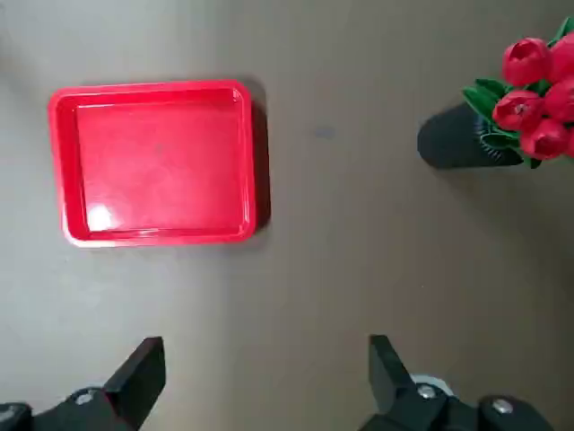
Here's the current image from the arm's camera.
From this photo, how wide is the red tray? Give it in millimeters.
327 mm
